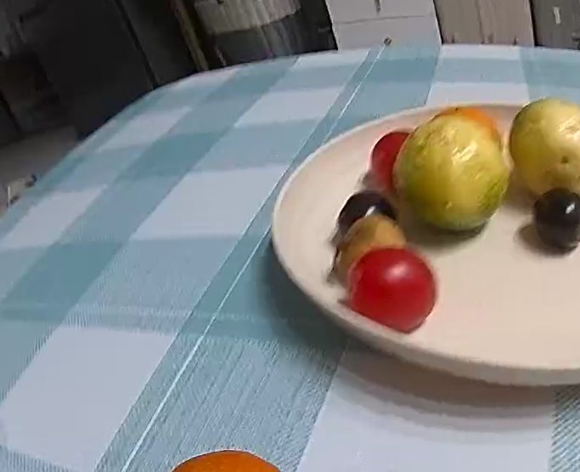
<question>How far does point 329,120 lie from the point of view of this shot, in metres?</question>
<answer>About 0.376 metres</answer>
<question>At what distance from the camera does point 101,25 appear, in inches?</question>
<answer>About 72.1 inches</answer>
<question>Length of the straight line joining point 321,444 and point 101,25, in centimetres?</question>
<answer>About 203.5 centimetres</answer>
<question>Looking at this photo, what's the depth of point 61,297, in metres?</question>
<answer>About 0.270 metres</answer>
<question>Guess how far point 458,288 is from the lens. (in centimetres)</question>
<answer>About 19.5 centimetres</answer>
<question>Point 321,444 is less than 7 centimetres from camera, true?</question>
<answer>Nope</answer>
